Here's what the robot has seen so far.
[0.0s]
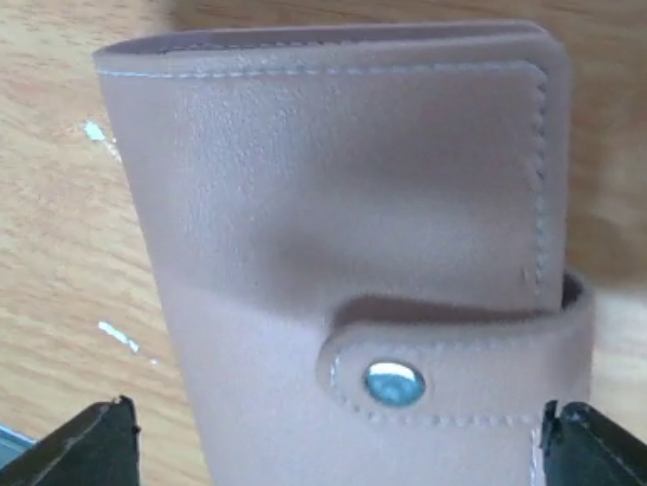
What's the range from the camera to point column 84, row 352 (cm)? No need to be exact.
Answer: 18cm
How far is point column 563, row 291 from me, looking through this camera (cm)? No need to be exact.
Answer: 10cm
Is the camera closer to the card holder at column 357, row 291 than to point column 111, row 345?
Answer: yes
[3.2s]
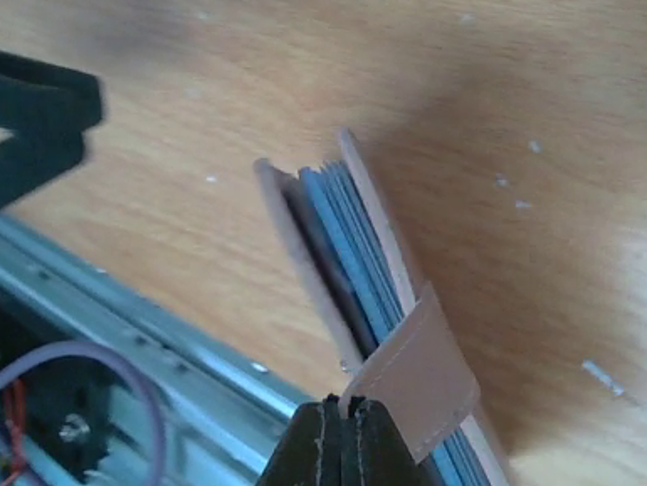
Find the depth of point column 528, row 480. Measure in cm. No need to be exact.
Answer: 20cm
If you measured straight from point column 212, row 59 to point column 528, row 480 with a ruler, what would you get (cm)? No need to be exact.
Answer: 18cm
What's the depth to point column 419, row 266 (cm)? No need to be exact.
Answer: 21cm
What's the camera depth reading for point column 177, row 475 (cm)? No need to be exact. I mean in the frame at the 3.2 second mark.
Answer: 31cm
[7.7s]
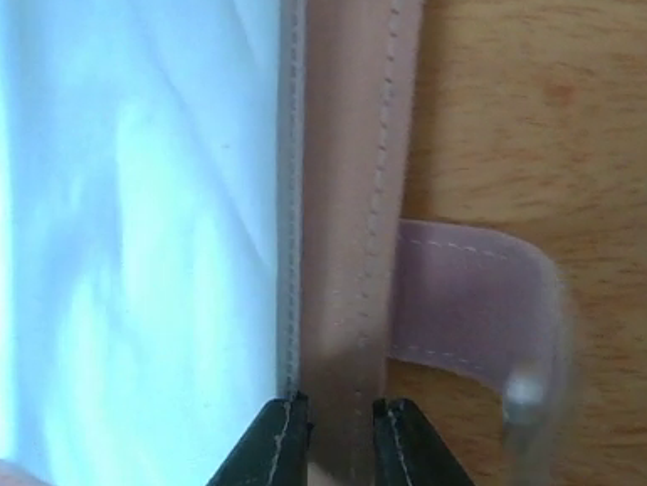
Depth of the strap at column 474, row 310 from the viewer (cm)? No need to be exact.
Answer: 9cm
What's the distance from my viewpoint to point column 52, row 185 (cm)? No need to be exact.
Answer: 11cm
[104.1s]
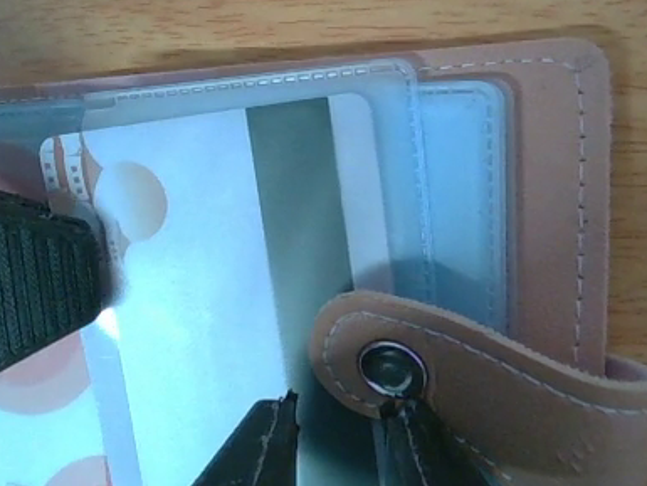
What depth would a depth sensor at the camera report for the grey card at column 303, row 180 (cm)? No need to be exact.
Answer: 9cm
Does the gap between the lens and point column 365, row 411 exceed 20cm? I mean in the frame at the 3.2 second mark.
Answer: no
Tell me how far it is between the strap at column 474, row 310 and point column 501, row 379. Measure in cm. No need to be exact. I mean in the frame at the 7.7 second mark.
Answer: 1cm
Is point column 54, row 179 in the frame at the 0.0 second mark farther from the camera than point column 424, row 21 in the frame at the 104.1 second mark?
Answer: yes
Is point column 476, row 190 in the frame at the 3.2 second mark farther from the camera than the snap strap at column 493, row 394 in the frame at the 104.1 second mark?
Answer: yes
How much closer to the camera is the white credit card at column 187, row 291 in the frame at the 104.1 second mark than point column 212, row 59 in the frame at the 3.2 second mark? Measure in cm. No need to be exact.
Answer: 13cm
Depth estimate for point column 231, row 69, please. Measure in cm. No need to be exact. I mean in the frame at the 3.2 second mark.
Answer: 24cm
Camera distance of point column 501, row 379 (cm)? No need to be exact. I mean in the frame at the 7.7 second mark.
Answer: 10cm
